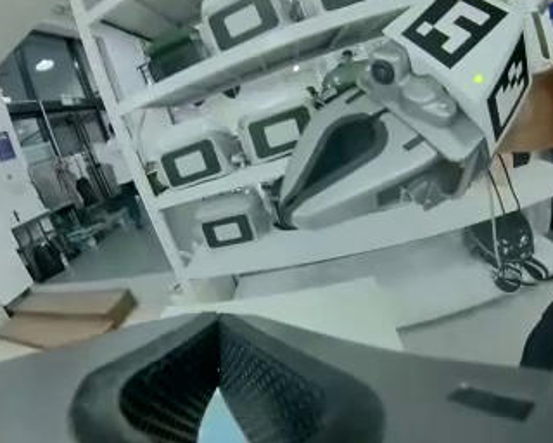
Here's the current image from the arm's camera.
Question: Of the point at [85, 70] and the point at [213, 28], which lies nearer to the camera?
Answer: the point at [213, 28]

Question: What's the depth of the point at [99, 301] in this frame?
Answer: around 2.0 m

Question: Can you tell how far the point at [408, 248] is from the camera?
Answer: around 1.6 m

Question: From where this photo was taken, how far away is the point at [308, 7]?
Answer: around 0.8 m

